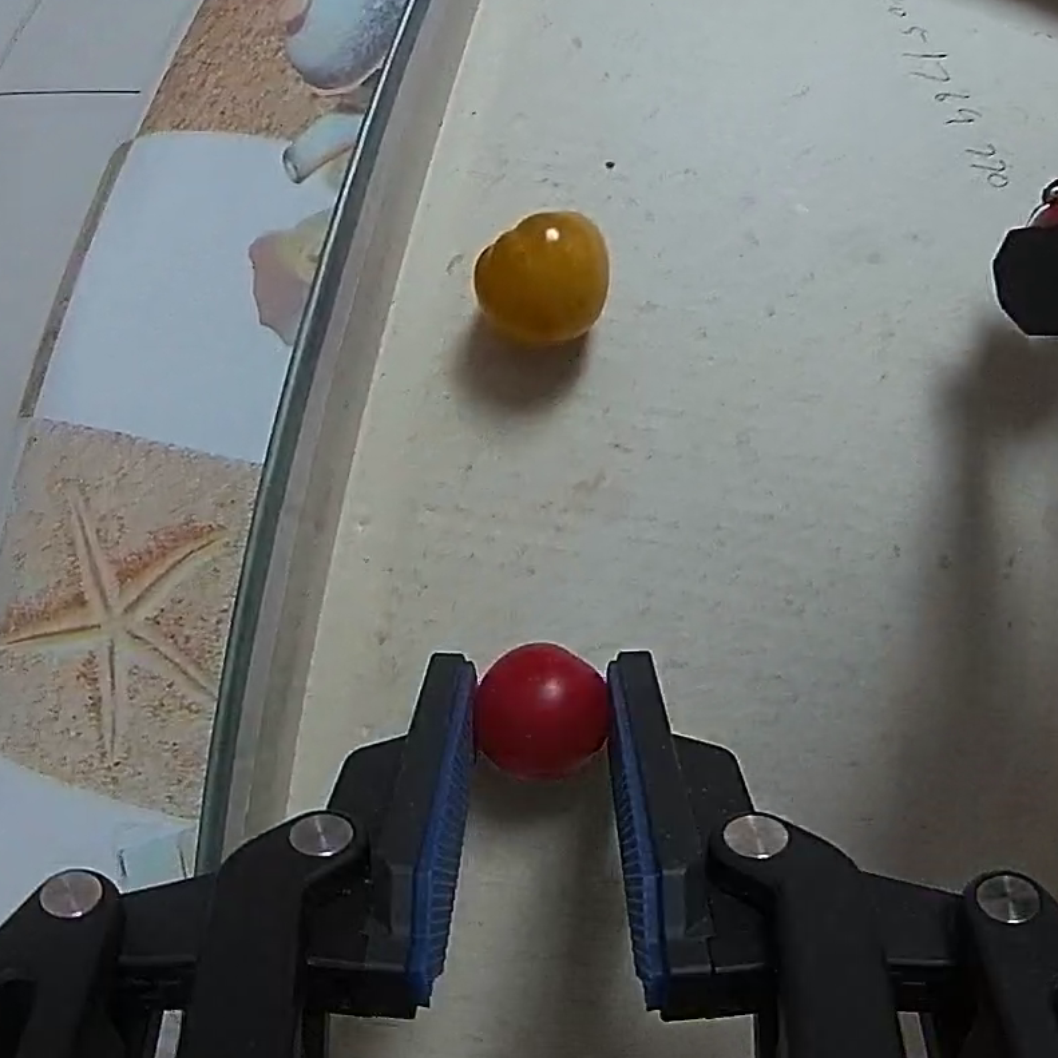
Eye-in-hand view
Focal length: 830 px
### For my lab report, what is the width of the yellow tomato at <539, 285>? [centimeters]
2.1 cm

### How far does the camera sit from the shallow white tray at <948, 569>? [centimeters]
13.6 cm

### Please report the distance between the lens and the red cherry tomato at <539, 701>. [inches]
4.3 in

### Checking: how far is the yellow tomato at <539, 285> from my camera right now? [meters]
0.128 m

